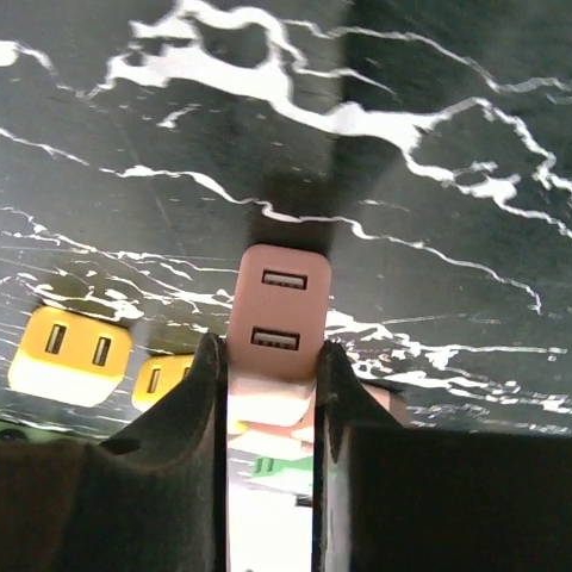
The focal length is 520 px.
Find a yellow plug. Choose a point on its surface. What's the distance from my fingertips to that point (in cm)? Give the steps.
Where the fingertips would meet: pixel (282, 352), depth ≈ 14.9 cm
Yellow plug: pixel (68, 366), depth ≈ 20.0 cm
Ahead = object depth − fingertip depth = 20.0 − 14.9 = 5.1 cm
Right of the fingertips ≈ -8.6 cm
Down from the fingertips ≈ 1.2 cm
Total distance = √(ahead² + right² + down²) = √(5.1² + (-8.6)² + 1.2²) = 10.1 cm
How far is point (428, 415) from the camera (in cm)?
29.6
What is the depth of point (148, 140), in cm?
11.5
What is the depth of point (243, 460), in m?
0.51
